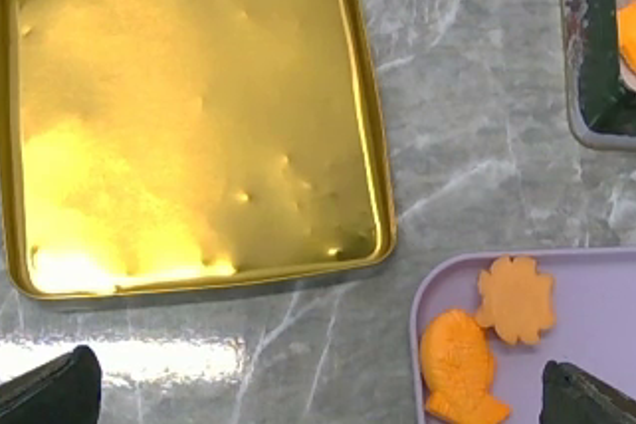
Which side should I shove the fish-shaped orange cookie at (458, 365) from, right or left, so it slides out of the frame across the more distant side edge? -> Right.
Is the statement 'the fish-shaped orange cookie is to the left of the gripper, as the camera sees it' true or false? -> False.
